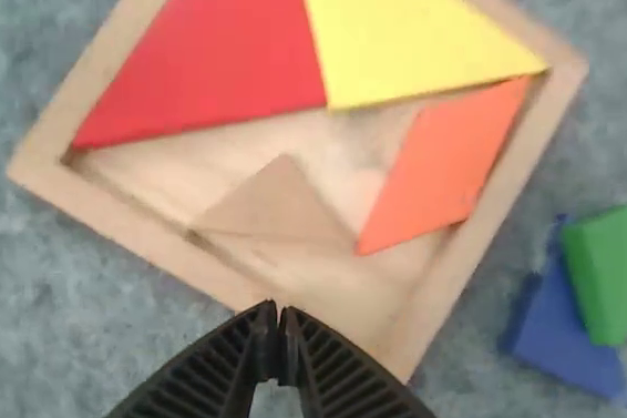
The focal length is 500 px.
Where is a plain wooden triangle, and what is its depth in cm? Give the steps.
Pixel: (277, 206)
Edge pixels: (272, 239), (281, 155)
Size in the image = sqrt((281 - 272)^2 + (239 - 155)^2) = 84 px
Real size: about 2.5 cm
Depth = focal length * real size / size in the image = 500 * 2.5 / 84 = 14.9 cm
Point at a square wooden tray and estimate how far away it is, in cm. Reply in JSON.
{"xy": [140, 192], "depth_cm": 14.2}
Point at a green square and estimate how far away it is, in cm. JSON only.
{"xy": [609, 247], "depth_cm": 15.3}
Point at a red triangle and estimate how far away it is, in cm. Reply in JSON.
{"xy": [225, 55], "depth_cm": 14.1}
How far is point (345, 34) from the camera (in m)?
0.15
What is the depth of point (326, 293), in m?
0.15
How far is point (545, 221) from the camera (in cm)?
16.4
